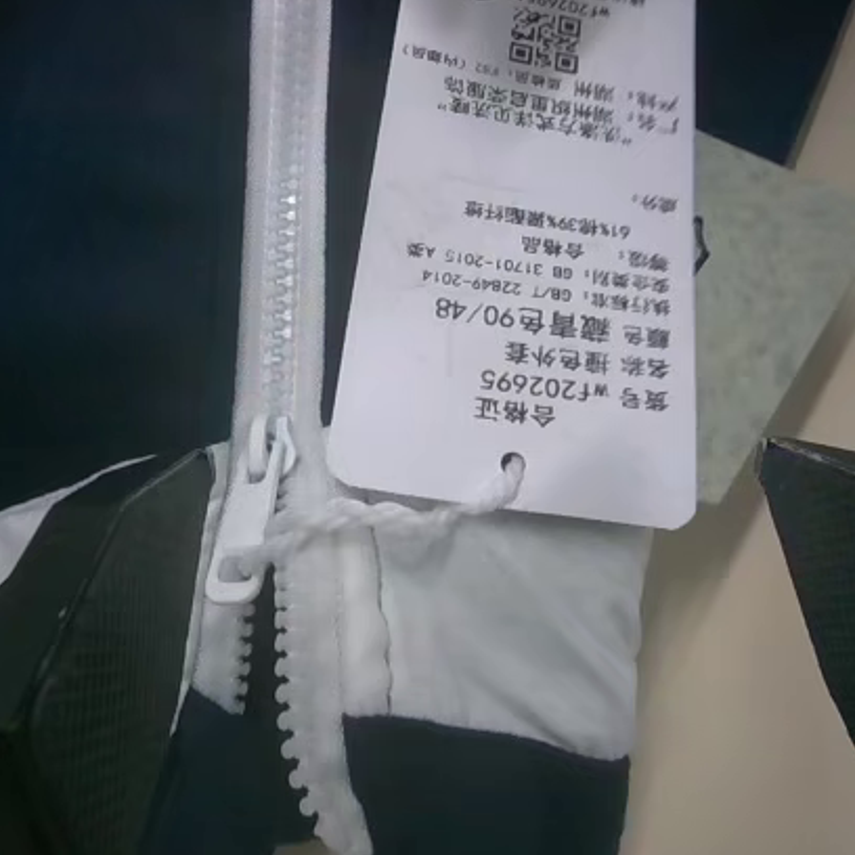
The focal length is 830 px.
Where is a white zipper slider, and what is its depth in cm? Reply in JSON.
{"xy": [265, 462], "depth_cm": 13.2}
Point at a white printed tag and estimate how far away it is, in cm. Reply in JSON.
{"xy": [522, 317], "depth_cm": 13.7}
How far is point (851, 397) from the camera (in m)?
0.160
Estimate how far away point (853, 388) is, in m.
0.161
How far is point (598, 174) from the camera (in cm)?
14.8
